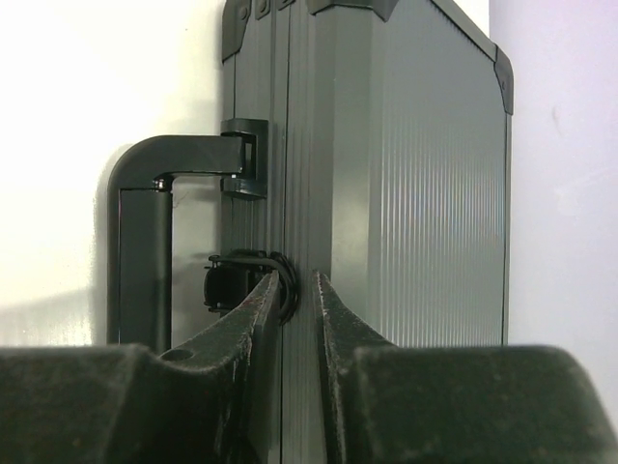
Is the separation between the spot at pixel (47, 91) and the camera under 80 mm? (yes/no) no
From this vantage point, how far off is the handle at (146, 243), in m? 0.165 m
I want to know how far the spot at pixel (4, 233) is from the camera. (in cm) 14.5 cm
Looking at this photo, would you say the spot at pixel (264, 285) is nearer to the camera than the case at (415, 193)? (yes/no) yes
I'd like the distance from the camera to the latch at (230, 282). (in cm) 17.4 cm
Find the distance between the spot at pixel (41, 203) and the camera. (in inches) 6.0 in
